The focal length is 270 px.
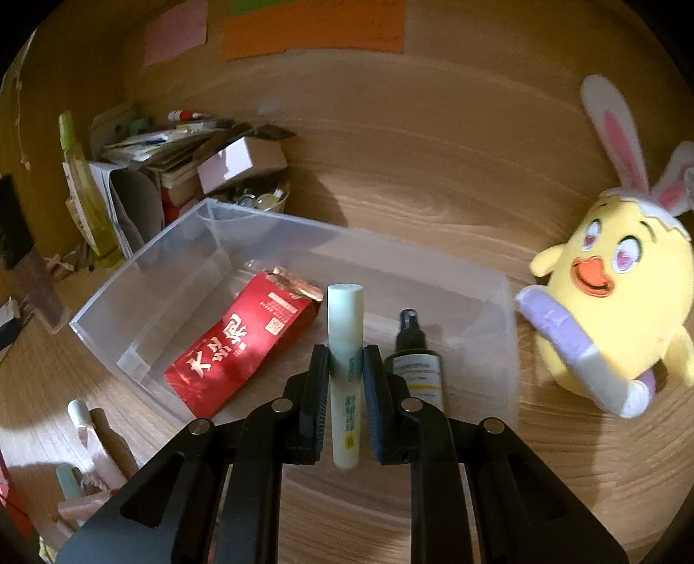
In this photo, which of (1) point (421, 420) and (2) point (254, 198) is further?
(2) point (254, 198)

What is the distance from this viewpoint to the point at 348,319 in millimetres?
113

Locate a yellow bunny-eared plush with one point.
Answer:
[608, 312]

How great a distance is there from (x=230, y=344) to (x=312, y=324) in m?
0.07

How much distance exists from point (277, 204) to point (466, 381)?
0.763 feet

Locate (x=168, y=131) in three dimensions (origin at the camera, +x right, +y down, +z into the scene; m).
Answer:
(-0.179, -0.163, 0.199)

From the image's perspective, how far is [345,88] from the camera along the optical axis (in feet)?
0.68

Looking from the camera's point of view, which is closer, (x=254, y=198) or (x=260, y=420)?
(x=260, y=420)

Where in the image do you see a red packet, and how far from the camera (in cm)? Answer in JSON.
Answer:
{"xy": [243, 342], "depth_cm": 18.6}

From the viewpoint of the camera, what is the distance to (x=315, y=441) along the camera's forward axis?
6.8cm

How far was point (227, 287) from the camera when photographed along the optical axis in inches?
9.56

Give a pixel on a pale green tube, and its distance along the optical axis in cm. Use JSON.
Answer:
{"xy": [345, 348], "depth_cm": 11.4}

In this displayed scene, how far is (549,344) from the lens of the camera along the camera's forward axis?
15.9cm

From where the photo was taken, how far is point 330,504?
123 millimetres

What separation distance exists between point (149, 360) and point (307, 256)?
0.529ft

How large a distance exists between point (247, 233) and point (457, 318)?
0.19 m

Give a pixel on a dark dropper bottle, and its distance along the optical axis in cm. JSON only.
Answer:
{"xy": [413, 352], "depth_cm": 15.4}

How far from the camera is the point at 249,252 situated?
0.23 meters

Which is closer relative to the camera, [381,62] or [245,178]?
[381,62]

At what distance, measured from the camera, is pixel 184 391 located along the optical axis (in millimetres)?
159

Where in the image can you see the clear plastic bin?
(142, 269)

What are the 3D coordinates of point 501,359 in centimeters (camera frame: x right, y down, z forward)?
(8.9, 4.0, 12.8)
